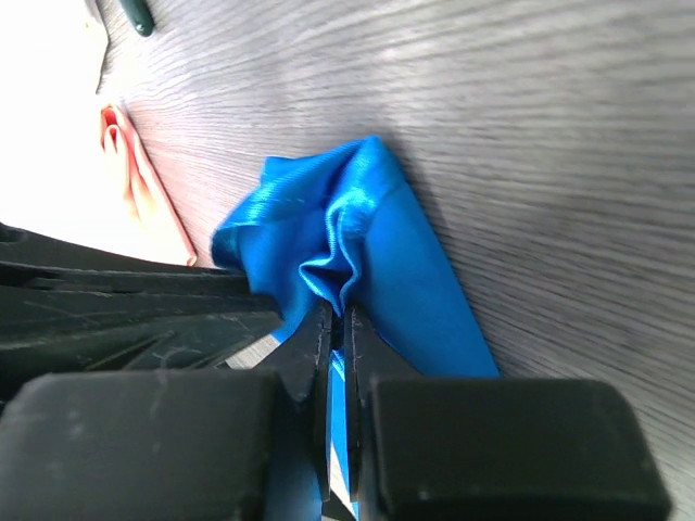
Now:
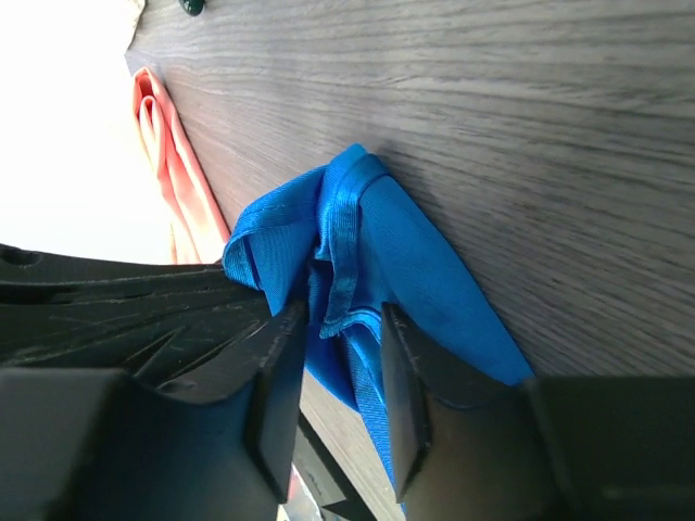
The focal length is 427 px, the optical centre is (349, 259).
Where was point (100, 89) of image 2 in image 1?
[69, 135]
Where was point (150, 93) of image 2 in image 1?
[114, 123]
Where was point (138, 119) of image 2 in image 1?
[103, 148]
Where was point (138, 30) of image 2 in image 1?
[103, 72]
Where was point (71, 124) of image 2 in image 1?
[40, 168]
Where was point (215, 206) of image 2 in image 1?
[178, 220]
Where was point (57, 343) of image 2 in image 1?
moved
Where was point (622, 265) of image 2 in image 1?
[442, 121]
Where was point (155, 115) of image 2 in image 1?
[120, 142]
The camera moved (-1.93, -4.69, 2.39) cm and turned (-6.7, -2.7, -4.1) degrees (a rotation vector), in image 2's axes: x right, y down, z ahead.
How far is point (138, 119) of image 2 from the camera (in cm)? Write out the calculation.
Same point in image 1: (103, 148)
Lens distortion: small
With the camera's turn undone = (103, 148) rotated by (6.7, 2.7, 4.1) degrees = (130, 79)
Disparity in y = 79 - 119 = -40 px
Pixels from centre = 79 - 259 = -180 px
Depth = (focal length * move down - pixels from centre * move ahead) / disparity = (427 * (-4.69) - (-180) * 2.39) / (-40) = (-2002.63 - (-430.2)) / (-40) = -1572.43 / (-40) = 39.3 cm
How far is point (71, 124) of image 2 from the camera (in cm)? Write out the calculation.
Same point in image 1: (40, 168)
Lens distortion: small
With the camera's turn undone = (40, 168) rotated by (6.7, 2.7, 4.1) degrees = (69, 97)
Disparity in y = 97 - 124 = -27 px
Pixels from centre = 97 - 259 = -162 px
Depth = (focal length * move down - pixels from centre * move ahead) / disparity = (427 * (-4.69) - (-162) * 2.39) / (-27) = (-2002.63 - (-387.18)) / (-27) = -1615.45 / (-27) = 59.8 cm
